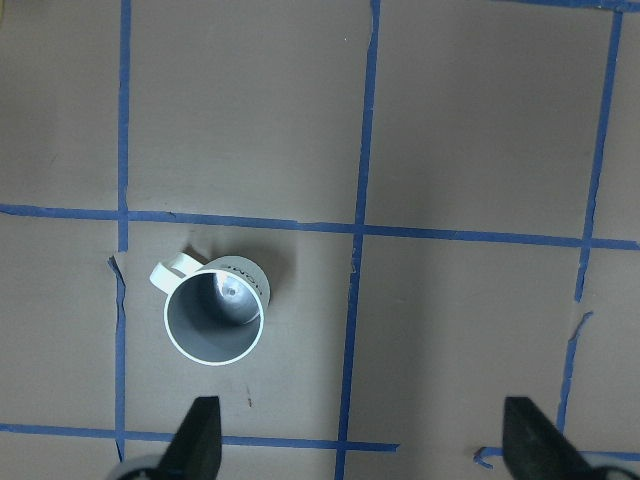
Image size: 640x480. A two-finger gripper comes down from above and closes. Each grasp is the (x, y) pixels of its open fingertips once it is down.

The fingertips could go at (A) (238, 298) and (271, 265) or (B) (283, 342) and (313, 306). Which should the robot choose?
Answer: A

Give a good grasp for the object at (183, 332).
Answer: [[191, 260], [274, 317]]

